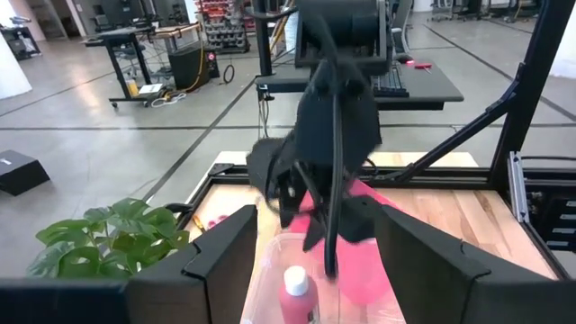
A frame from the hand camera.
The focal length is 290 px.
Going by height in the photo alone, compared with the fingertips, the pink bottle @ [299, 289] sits lower.
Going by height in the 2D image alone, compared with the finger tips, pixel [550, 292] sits lower.
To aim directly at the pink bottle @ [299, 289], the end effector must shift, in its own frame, down.
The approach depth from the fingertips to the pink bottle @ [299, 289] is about 17.1 centimetres.
